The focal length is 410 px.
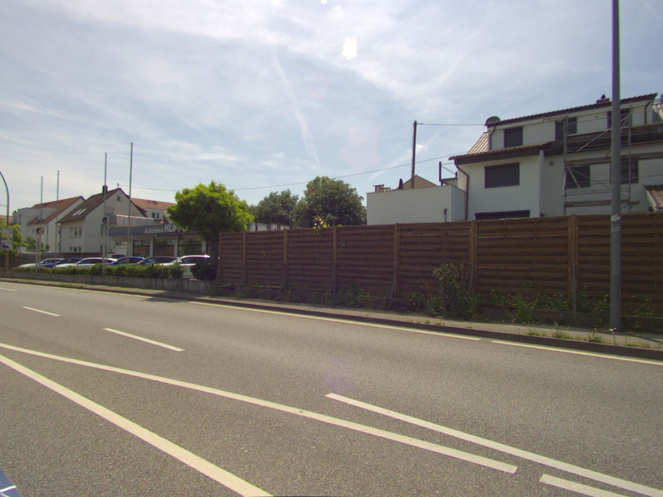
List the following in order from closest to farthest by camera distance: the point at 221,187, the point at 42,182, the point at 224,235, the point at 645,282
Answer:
the point at 645,282
the point at 224,235
the point at 221,187
the point at 42,182

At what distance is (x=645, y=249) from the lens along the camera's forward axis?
7.72 metres

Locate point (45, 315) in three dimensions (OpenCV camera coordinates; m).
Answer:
(-7.47, 1.70, 10.28)

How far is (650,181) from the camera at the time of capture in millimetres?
21030

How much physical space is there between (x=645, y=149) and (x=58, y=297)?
2715 cm

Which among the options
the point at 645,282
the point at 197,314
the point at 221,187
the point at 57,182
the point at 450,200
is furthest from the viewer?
the point at 57,182

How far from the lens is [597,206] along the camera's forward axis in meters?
22.1

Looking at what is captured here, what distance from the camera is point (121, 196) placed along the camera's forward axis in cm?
5896

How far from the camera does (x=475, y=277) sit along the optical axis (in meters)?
9.33

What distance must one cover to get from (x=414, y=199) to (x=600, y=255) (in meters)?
14.9

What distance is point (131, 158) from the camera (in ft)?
68.1

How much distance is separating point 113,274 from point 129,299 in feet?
21.9

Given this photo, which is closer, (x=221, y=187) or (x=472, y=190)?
(x=221, y=187)

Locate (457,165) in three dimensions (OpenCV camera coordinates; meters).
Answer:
(6.89, -4.45, 23.30)

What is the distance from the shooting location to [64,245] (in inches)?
2371

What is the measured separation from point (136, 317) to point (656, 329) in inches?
421

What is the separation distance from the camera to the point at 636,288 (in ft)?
25.4

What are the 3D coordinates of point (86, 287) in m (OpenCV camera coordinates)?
(-12.55, 1.92, 20.31)

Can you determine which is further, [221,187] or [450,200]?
[450,200]

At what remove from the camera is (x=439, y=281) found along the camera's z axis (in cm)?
979

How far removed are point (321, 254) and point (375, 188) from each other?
523 inches

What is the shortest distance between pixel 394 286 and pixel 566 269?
11.9 ft

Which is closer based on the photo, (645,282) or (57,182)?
(645,282)
